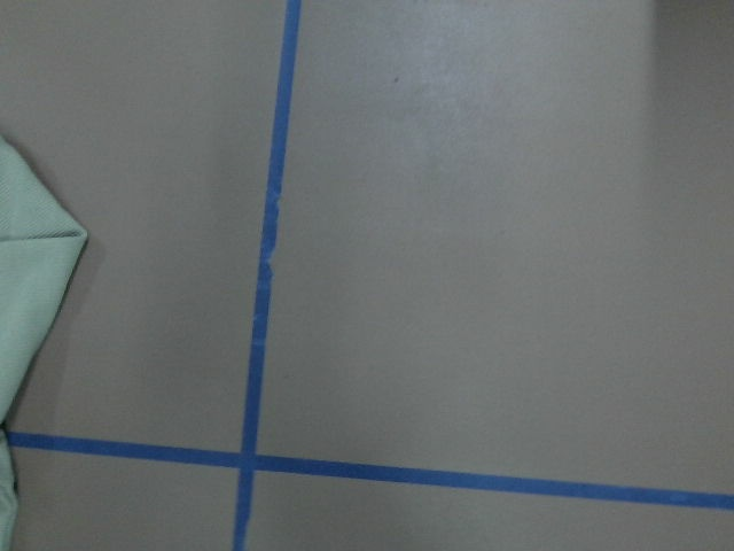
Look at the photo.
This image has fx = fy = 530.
| Euclidean distance point [30, 28] to point [200, 498] (inches) | 14 |
| camera-to-point [30, 28] distance (inches) | 15 |
| depth to point [52, 234] (inches) | 14 |
| point [310, 315] z distance from camera (inches) | 14 |
| point [71, 85] observed depth (inches) | 15 |
| point [411, 38] depth (inches) | 14 |
